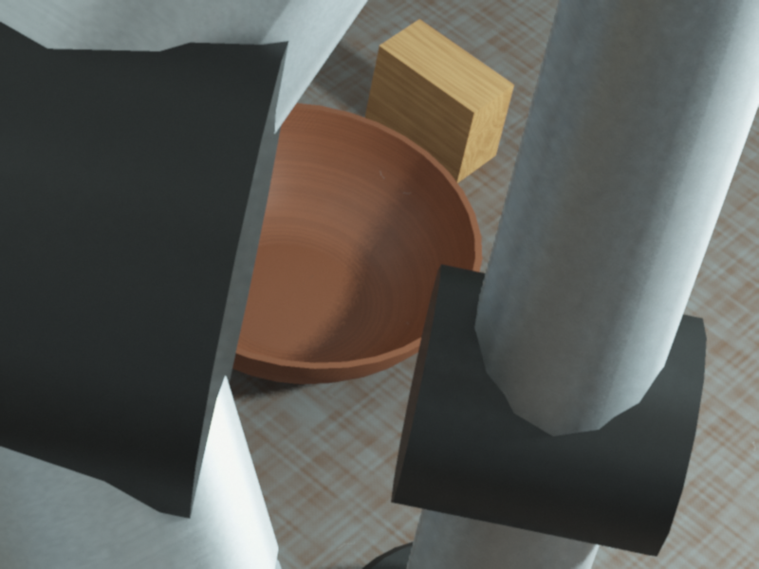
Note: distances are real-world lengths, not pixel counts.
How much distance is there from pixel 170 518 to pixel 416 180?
69.7cm

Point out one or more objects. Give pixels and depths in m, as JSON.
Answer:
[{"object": "block", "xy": [439, 98], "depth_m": 1.113}]

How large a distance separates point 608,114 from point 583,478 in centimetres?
14.8

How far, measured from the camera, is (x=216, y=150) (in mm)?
367

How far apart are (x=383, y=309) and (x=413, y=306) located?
15mm

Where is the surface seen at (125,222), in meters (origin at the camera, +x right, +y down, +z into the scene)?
(-0.037, -0.009, 0.363)

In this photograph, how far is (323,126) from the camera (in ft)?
3.575

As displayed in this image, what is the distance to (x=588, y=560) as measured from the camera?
0.852m

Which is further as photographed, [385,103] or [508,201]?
[385,103]

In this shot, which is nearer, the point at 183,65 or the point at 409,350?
the point at 183,65

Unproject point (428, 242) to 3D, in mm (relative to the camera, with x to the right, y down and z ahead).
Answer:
(21, -18, 1074)

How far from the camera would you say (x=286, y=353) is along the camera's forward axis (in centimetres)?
104.4

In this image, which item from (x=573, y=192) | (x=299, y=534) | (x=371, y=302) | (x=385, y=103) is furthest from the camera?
(x=385, y=103)

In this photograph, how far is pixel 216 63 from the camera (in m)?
0.378

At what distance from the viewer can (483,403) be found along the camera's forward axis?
0.777 meters

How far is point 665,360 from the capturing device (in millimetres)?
782

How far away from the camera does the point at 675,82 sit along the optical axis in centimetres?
66.7

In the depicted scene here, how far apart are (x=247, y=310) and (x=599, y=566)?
0.619ft
